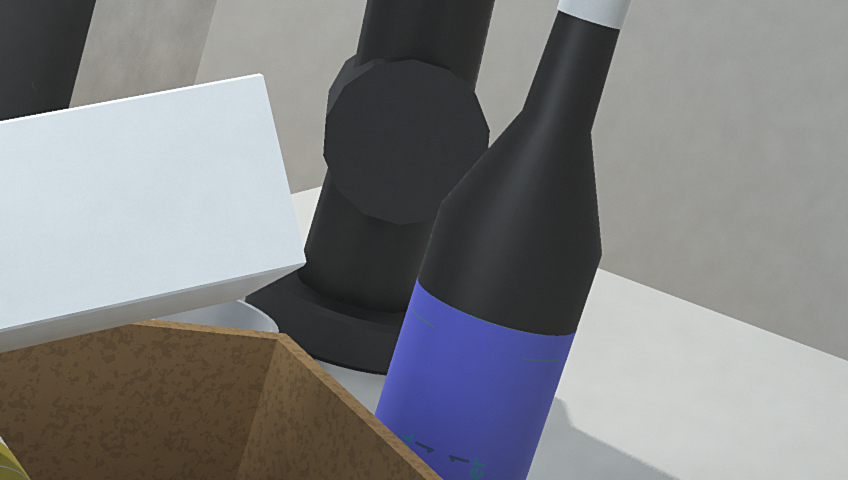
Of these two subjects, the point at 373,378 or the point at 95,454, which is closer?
the point at 95,454

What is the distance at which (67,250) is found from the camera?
0.428 m

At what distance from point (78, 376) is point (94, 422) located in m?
0.023

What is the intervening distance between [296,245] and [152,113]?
5.3cm

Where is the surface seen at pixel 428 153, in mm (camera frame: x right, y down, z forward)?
(3, -56, 1044)

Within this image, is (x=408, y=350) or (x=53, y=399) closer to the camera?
(x=53, y=399)

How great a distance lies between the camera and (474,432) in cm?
71.3

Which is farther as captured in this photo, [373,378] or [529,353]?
[373,378]

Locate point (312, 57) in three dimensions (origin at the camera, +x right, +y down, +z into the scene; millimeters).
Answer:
(-229, -375, 3340)

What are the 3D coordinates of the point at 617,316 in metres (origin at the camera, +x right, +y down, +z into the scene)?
(0.170, 0.067, 1.430)

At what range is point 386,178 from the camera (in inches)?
41.22

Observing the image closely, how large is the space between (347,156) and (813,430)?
1.518 feet

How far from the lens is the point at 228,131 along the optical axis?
0.443 m

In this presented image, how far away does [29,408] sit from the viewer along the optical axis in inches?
25.36

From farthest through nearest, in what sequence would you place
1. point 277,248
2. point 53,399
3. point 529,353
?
point 529,353 > point 53,399 > point 277,248

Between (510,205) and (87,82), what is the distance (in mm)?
885

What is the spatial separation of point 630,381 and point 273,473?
605 millimetres

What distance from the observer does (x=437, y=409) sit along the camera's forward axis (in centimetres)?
71.4

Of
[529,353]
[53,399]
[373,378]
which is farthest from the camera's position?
[373,378]

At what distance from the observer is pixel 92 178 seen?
0.432 metres

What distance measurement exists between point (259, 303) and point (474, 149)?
18.0cm

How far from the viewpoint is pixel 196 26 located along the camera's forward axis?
1676 mm

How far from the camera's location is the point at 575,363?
124.5cm
